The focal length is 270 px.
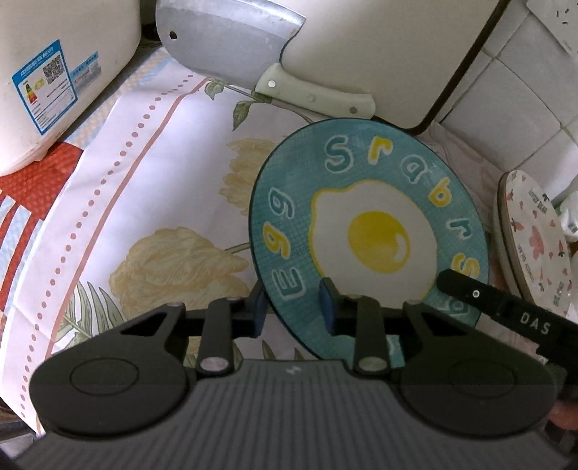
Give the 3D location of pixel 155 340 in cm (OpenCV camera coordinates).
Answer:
(-4.0, 3.3, 6.6)

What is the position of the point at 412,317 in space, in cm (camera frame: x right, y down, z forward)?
(4.0, 3.1, 8.2)

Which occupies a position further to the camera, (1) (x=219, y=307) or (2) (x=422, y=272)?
(2) (x=422, y=272)

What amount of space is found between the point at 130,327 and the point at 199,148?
6.09 inches

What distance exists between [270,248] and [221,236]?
39 millimetres

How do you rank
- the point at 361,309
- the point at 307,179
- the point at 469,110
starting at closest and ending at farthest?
1. the point at 361,309
2. the point at 307,179
3. the point at 469,110

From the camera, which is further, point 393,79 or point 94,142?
point 393,79

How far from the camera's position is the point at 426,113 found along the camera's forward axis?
9.10 inches

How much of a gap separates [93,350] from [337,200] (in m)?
0.184

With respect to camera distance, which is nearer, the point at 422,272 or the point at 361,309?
the point at 361,309

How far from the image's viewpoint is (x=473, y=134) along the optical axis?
0.931 feet

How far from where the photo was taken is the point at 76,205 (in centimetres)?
15.4

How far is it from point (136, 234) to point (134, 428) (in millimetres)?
151

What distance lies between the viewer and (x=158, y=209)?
6.70 inches

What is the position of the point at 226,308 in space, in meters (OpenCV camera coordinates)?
(-0.024, 0.030, 0.093)

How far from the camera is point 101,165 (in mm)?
169

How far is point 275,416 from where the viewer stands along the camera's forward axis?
4.4 cm

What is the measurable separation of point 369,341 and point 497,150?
0.368 m

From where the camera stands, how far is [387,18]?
16.7 cm

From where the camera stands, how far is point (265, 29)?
19.3cm

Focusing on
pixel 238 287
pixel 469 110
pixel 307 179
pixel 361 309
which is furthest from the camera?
pixel 469 110

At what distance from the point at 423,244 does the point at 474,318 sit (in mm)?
78

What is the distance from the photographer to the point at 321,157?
0.660 feet
